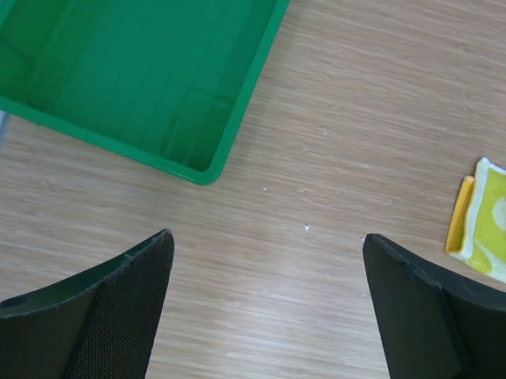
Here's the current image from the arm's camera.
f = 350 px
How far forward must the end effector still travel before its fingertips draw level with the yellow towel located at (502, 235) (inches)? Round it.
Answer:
To be level with the yellow towel located at (502, 235), the gripper must still advance 6 in.
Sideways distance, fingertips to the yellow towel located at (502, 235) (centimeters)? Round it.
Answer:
In the left-right direction, the yellow towel located at (502, 235) is displaced from the claw by 27 cm right.
